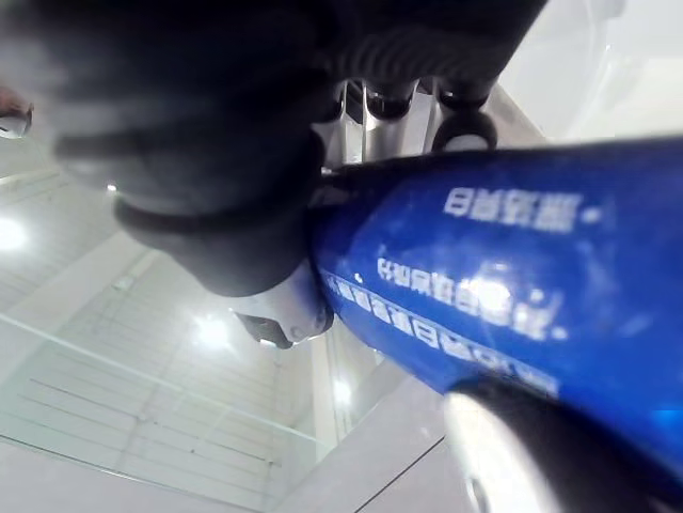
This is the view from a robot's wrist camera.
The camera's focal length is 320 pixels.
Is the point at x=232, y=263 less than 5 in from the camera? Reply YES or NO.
YES
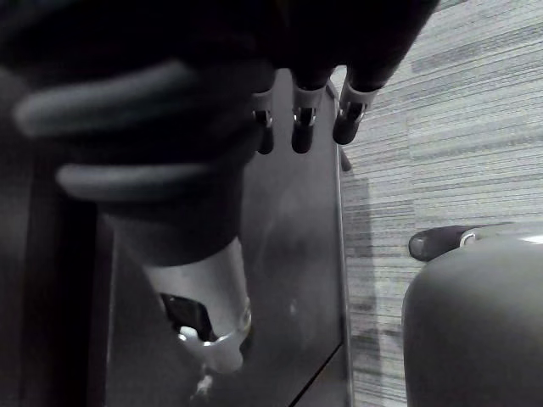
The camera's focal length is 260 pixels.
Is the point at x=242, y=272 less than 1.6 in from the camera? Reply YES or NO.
NO
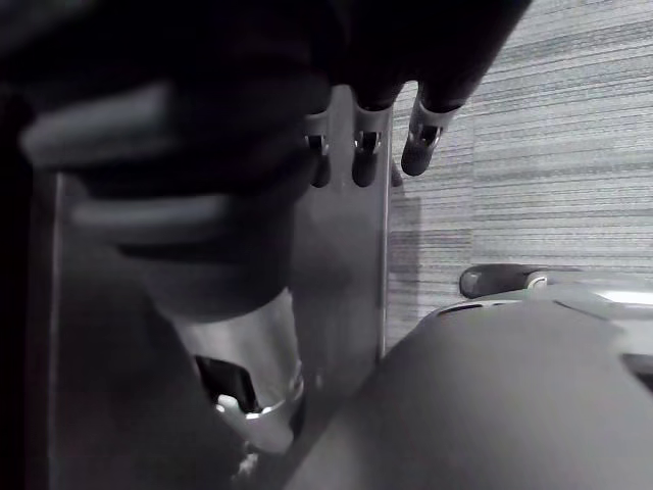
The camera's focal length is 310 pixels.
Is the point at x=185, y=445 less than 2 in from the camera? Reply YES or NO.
NO
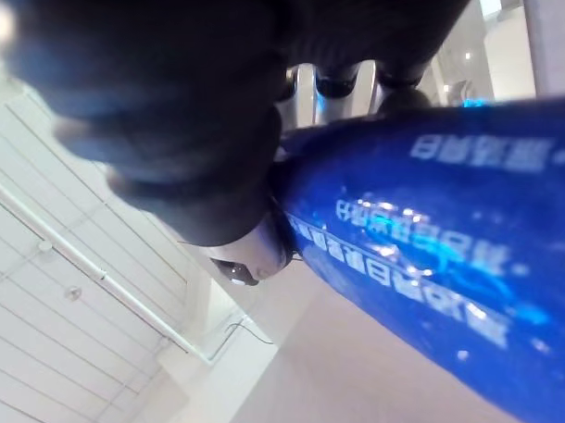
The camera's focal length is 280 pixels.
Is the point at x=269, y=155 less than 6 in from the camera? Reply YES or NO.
YES
